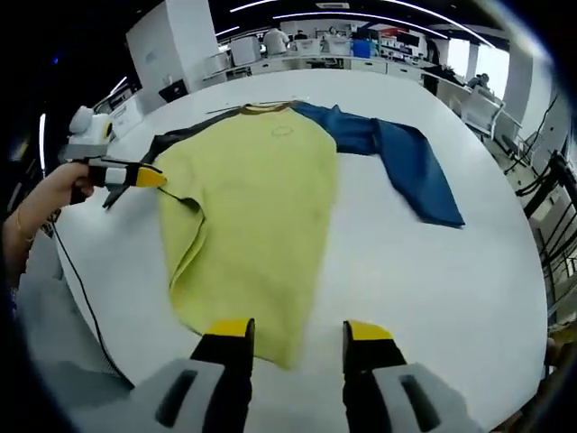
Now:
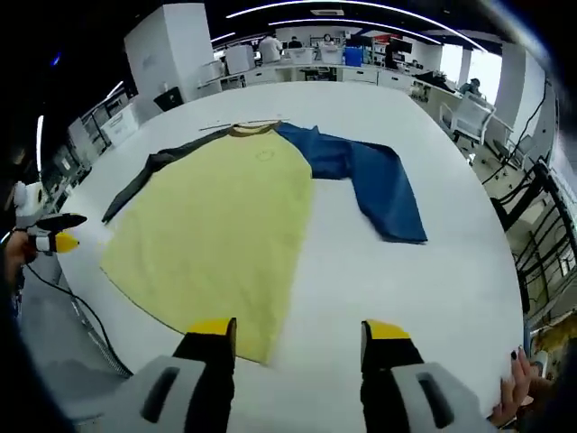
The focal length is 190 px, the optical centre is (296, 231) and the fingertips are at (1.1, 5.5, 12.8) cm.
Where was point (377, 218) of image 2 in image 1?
[412, 197]
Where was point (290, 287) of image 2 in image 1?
[317, 274]
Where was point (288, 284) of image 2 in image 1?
[315, 271]
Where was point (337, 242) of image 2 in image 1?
[372, 221]
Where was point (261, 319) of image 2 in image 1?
[285, 313]
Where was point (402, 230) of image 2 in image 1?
[438, 212]
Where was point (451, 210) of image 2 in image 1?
[480, 195]
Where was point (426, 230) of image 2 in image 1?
[461, 213]
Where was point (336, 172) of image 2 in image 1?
[364, 148]
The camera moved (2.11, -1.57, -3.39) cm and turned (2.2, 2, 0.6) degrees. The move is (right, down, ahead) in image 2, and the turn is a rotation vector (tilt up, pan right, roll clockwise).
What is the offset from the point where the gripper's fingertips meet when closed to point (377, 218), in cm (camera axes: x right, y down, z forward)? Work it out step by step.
Same point in image 1: (412, 197)
Lens distortion: too large to triangulate
Estimated depth ~ 21.1 cm
Right of the camera ~ 9.7 cm
Down from the camera ~ -1.5 cm
From the fingertips = (right, down, depth) - fingertips = (9.7, -1.5, 21.1) - (1.1, 5.5, 12.8) = (8.6, -7.0, 8.3) cm
Between the fingers? no
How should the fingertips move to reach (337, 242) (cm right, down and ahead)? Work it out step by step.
Same point in image 1: (372, 221)
Lens distortion: too large to triangulate
Estimated depth ~ 20.2 cm
Right of the camera = (x - centre x) * depth / focal length = (337 - 296) * 20.2 / 190 = 4.4 cm
Down from the camera = (y - centre y) * depth / focal length = (242 - 231) * 20.2 / 190 = 1.2 cm
From the fingertips = (right, down, depth) - fingertips = (4.4, 1.2, 20.2) - (1.1, 5.5, 12.8) = (3.3, -4.3, 7.4) cm
Between the fingers? no
